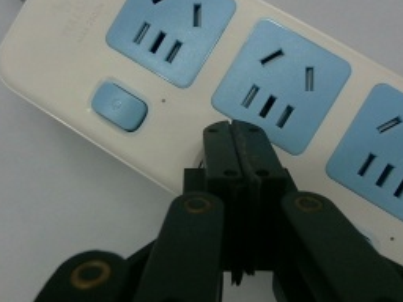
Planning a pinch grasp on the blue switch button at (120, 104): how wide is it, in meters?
0.010 m

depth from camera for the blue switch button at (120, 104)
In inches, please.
4.5 in

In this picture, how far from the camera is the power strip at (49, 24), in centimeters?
11.9 cm

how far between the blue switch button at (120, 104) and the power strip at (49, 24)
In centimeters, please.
3.9 cm

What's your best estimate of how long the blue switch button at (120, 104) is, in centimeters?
1.9 cm

